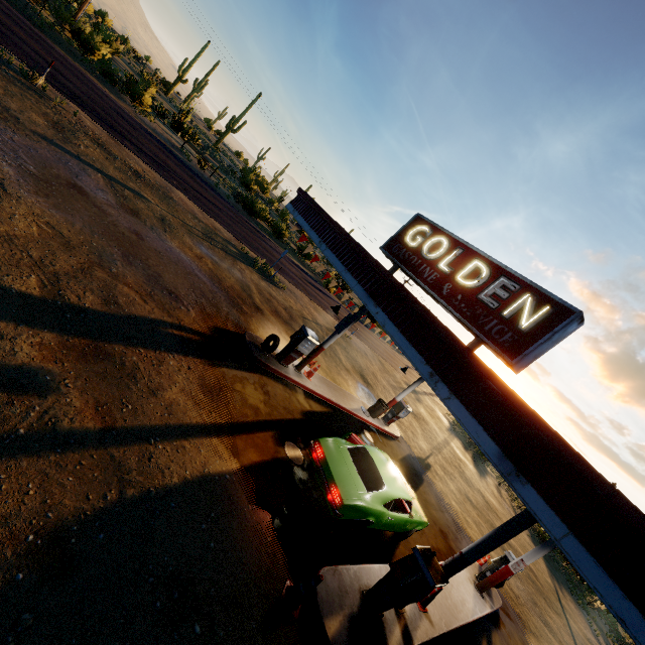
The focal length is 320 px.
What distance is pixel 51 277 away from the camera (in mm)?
6184

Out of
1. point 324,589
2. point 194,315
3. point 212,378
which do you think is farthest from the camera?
point 194,315

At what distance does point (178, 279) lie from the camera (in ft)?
33.7

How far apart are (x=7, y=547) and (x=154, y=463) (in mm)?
1937

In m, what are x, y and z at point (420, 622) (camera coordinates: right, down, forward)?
(2.22, 6.77, 7.28)

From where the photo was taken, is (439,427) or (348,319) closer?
(348,319)

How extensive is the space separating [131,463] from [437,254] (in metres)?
8.07

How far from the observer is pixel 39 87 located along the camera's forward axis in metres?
12.1

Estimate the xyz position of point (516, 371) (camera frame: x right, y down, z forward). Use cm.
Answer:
(384, 97, 639)

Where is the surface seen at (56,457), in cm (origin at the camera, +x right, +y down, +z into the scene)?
(-341, 173, 414)

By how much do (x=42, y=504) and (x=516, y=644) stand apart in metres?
15.1

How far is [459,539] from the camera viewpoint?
13.8 metres

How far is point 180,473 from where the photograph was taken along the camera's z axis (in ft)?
17.5

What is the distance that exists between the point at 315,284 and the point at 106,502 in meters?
28.0

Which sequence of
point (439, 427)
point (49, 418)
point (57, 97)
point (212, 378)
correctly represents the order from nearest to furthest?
point (49, 418) < point (212, 378) < point (57, 97) < point (439, 427)

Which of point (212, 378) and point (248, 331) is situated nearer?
point (212, 378)

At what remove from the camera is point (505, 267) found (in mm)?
7227

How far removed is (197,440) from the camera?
6.15 meters

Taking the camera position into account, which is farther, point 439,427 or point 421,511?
point 439,427

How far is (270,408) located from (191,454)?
3433 mm

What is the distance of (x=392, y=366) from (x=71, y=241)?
94.6 feet

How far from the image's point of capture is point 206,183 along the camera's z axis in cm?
2423

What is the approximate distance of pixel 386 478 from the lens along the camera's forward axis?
8.20 m
